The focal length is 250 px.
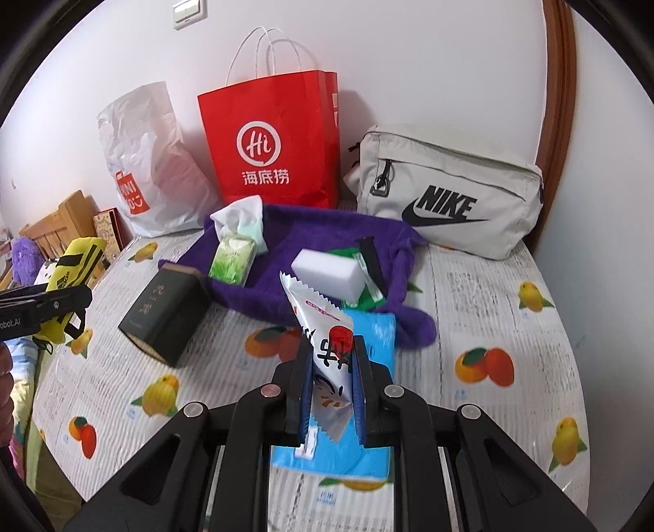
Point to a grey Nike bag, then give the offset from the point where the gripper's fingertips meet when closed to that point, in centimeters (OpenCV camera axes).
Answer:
(449, 196), offset (18.1, -16.3, 21.7)

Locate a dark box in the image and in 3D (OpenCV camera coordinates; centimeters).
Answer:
(167, 310), at (-19.3, 3.8, 24.8)

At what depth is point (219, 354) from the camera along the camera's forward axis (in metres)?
0.276

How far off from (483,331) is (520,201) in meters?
0.230

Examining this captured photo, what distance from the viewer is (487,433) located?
51 millimetres

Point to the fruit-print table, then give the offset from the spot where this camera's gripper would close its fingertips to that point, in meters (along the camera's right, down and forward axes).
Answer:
(490,310), offset (0.221, 0.009, 0.171)

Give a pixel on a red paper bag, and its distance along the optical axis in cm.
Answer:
(278, 138), 36.1 cm

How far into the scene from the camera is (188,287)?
27.8 centimetres

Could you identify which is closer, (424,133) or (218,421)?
(218,421)

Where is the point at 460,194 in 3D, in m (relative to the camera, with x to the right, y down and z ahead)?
(0.200, -0.130, 0.339)

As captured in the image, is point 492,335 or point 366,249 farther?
point 366,249

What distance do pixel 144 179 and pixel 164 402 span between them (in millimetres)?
380

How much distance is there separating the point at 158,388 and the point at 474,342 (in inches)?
15.64

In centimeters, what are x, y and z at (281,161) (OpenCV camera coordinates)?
(-8.6, -19.8, 39.1)

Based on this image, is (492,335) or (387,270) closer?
(492,335)

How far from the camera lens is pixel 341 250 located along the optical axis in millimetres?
389

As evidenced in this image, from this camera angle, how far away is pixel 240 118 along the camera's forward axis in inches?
13.47

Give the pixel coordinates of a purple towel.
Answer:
(319,245)

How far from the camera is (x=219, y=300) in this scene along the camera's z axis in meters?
0.322

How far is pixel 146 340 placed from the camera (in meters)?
0.218

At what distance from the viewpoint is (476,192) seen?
332 millimetres

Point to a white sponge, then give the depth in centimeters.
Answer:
[329,274], 28.3 centimeters

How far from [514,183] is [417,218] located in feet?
0.613
